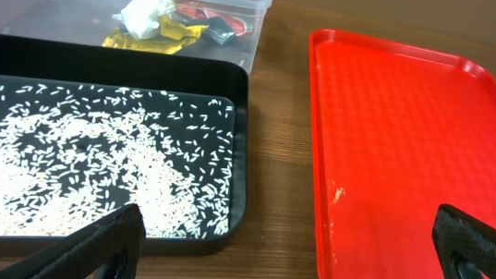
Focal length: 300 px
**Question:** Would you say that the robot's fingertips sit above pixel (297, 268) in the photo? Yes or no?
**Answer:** yes

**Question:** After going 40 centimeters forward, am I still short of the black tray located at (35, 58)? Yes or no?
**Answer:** no

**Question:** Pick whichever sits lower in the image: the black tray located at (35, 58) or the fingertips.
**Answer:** the fingertips

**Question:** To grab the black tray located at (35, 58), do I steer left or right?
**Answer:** left

